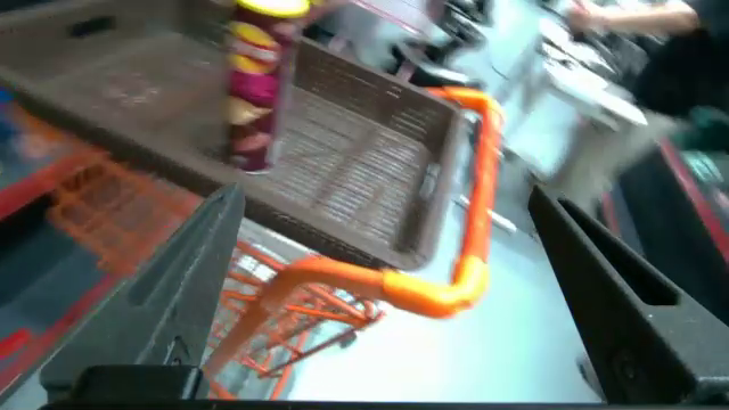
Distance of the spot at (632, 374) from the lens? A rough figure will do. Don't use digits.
eight centimetres
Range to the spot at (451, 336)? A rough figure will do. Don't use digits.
one hundred thirty-nine centimetres
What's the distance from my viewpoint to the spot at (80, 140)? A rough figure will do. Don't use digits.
forty-five centimetres
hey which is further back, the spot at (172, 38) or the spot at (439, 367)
the spot at (439, 367)
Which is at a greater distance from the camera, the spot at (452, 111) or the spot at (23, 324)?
the spot at (23, 324)
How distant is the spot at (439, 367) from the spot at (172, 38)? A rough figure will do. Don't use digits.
one hundred twenty-three centimetres
